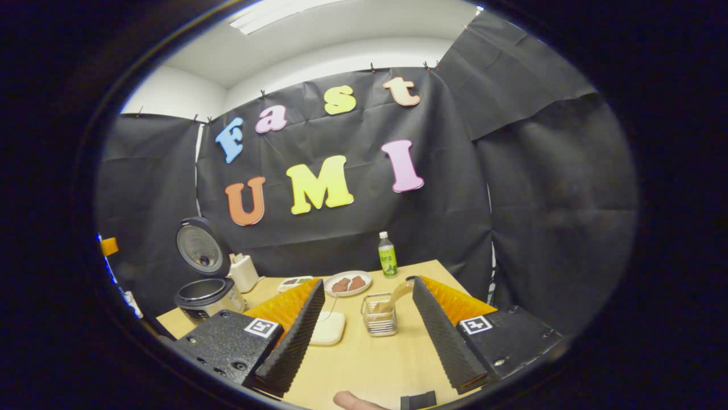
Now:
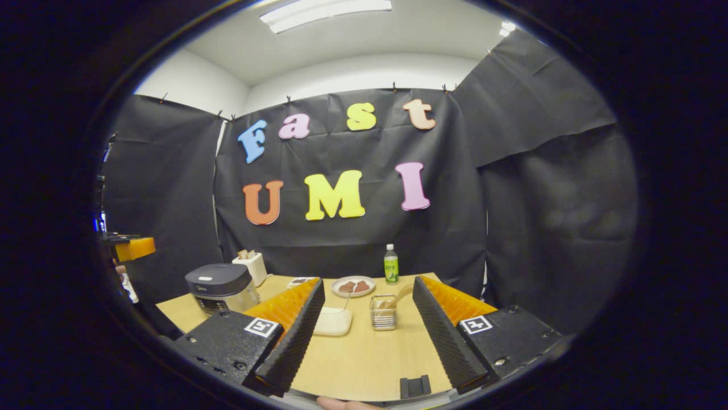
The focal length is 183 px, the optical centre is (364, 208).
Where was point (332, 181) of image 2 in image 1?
[315, 170]
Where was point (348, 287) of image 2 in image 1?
[343, 284]
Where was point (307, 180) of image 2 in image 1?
[289, 172]
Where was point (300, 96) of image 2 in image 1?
[274, 89]
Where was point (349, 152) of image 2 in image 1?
[330, 137]
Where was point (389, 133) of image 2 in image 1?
[371, 113]
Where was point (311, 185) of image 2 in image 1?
[294, 177]
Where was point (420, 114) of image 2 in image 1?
[403, 91]
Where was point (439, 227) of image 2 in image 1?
[437, 208]
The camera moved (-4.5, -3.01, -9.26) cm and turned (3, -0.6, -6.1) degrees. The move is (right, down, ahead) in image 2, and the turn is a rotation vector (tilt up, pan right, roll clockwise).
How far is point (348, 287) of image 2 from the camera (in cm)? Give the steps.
Same point in image 1: (343, 284)
Lens distortion: too large to triangulate
Depth ≈ 72.1 cm
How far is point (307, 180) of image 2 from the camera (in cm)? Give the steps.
Same point in image 1: (289, 172)
Lens distortion: too large to triangulate
Depth ≈ 103.8 cm
